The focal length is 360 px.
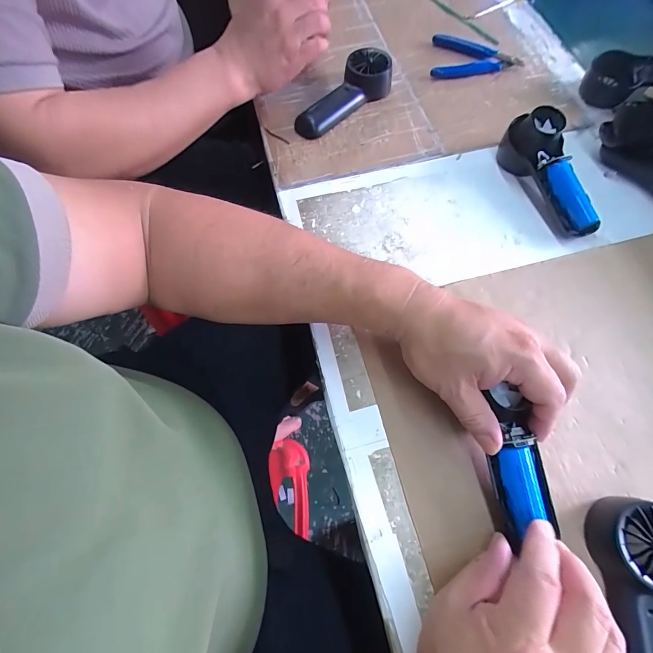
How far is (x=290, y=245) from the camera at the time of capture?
0.280m

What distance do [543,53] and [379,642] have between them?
75.8cm

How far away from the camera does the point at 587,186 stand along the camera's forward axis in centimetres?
40.6

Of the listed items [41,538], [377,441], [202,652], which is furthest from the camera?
[377,441]

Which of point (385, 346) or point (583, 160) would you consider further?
point (583, 160)

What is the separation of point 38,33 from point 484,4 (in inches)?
22.77

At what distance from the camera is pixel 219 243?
269 mm

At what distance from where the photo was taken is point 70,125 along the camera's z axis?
1.181 ft

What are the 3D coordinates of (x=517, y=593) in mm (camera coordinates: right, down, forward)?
(109, 153, 207)

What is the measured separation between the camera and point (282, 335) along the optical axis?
56.7 centimetres

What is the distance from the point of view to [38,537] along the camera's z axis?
6.84 inches

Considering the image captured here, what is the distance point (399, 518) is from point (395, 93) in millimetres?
490

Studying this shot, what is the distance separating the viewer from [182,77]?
400mm

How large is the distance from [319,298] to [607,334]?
0.281 m

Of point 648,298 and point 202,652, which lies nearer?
point 202,652

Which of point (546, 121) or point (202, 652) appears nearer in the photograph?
point (202, 652)

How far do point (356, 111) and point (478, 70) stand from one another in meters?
0.176

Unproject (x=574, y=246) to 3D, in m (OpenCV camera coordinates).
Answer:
(0.261, -0.085, 0.380)

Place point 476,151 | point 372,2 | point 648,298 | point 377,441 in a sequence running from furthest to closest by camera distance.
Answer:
point 372,2 > point 476,151 > point 648,298 > point 377,441

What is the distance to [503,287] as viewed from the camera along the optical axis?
1.203 feet

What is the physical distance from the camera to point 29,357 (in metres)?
0.196

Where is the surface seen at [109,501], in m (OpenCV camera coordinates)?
(-0.125, 0.101, 0.208)

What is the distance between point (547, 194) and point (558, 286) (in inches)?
4.07
